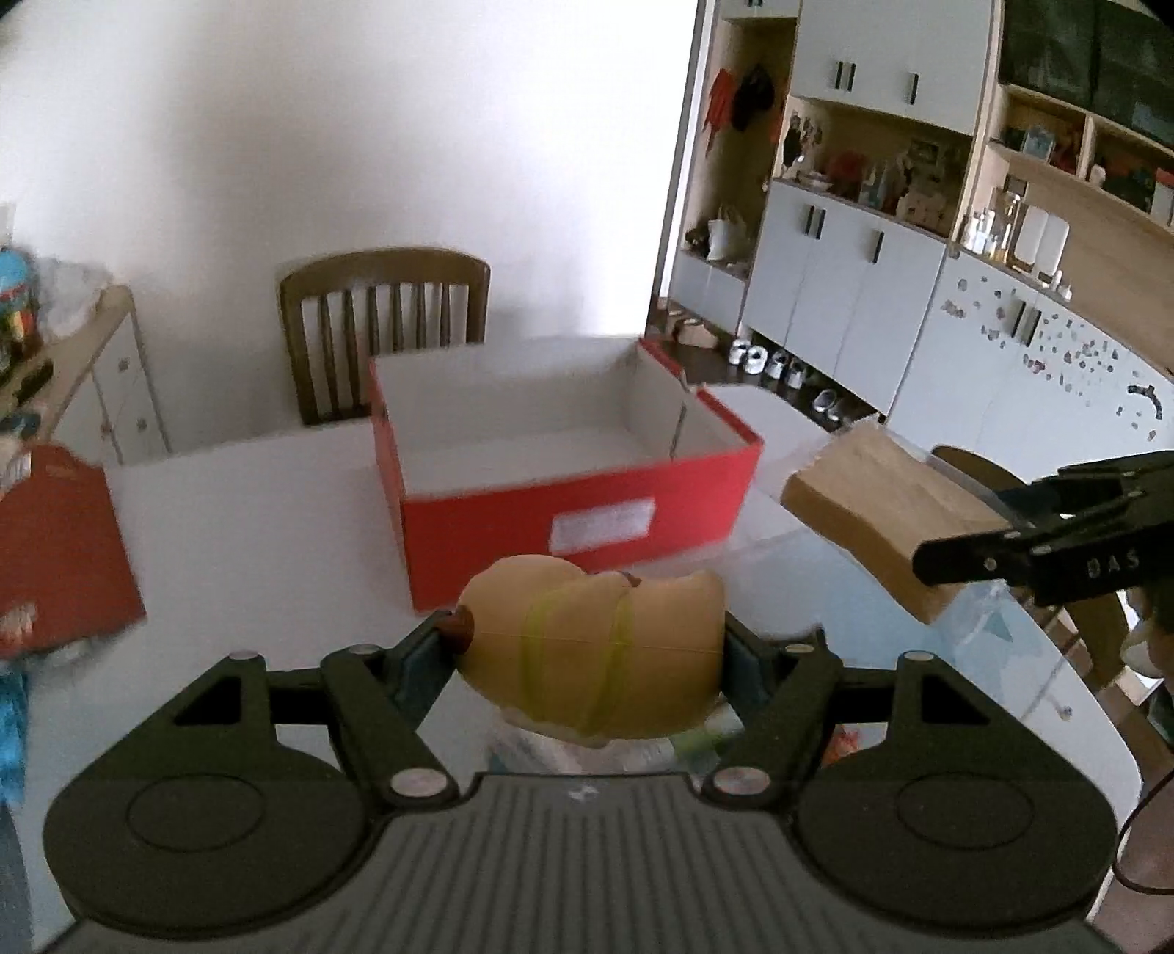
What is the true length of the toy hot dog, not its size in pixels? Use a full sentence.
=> The overall length of the toy hot dog works out to 59 millimetres.
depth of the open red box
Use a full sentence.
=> The distance from the camera to the open red box is 366 millimetres.
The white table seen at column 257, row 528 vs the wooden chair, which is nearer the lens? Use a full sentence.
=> Between the white table and the wooden chair, the one that comes first in depth is the white table.
